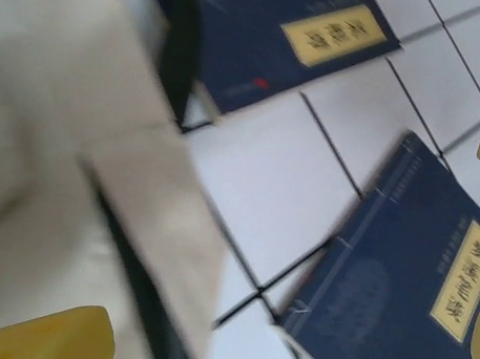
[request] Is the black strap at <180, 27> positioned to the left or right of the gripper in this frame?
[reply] Left
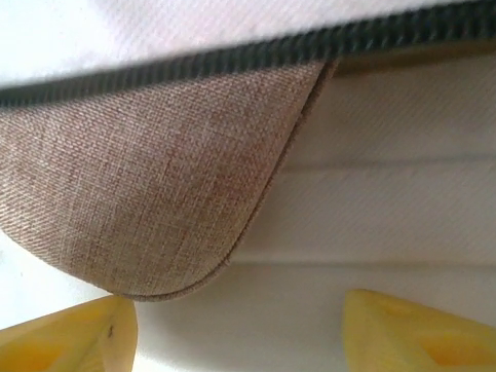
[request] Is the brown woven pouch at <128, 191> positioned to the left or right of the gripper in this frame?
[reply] Left
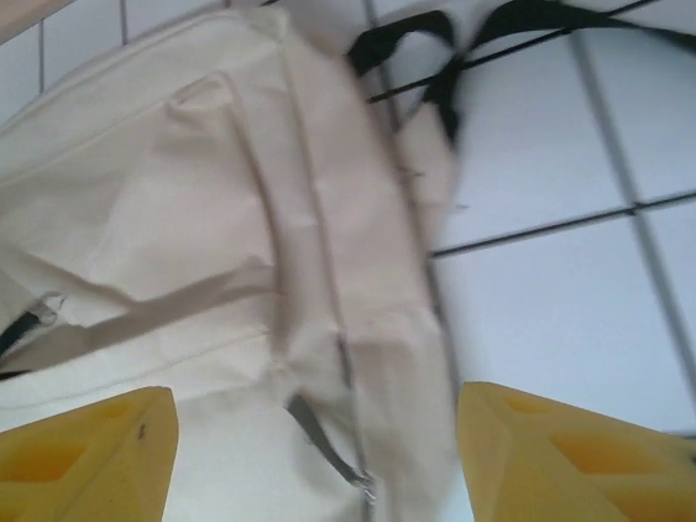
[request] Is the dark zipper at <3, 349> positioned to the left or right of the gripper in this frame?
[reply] Left
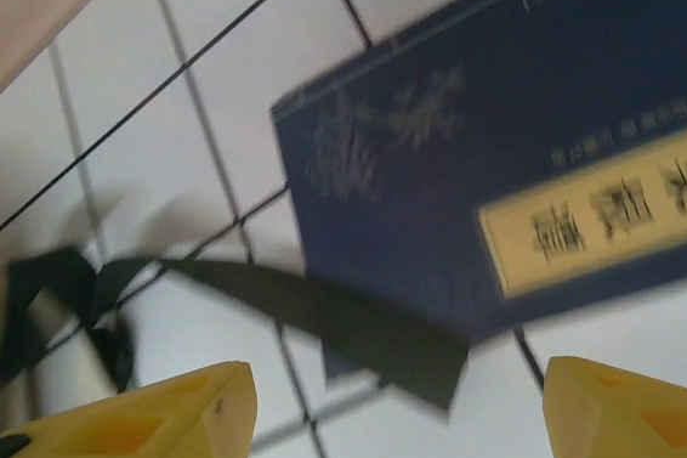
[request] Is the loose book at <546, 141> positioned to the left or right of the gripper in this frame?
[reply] Right
